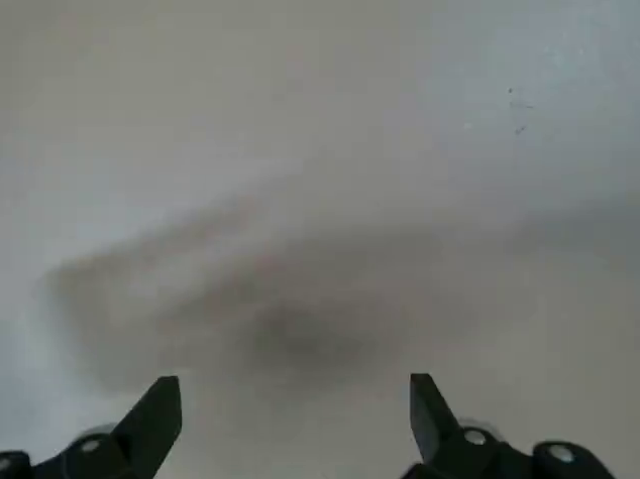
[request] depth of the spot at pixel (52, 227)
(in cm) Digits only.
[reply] 42
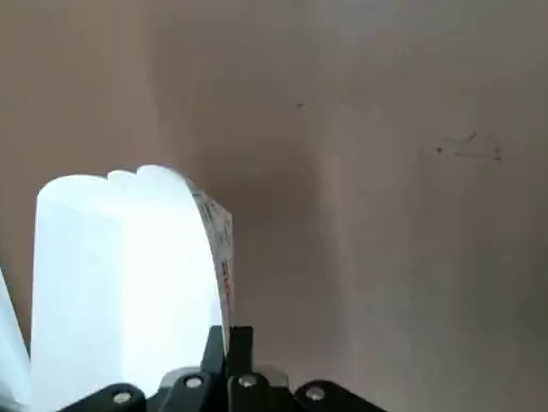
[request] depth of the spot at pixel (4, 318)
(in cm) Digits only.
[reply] 41
